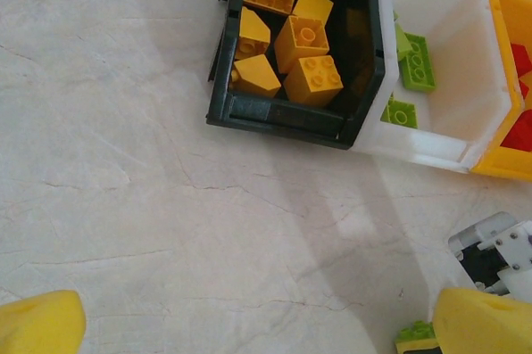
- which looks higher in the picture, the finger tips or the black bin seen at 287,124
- the black bin seen at 287,124
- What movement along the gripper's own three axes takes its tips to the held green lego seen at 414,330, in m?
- right: 0.125 metres, then down: 0.157 metres, then forward: 0.124 metres
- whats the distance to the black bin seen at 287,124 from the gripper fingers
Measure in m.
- approx. 0.195 metres
